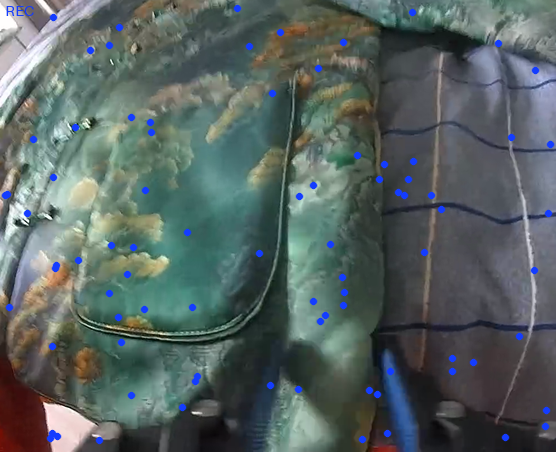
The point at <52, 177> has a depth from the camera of 260 mm.
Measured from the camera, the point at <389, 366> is 94 mm away.
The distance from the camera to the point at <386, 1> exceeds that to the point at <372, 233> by 75 mm.
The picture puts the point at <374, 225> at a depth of 127 mm.
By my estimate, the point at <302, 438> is 97 mm from the camera.
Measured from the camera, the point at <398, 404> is 78 mm away.
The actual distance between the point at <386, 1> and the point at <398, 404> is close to 247 mm.
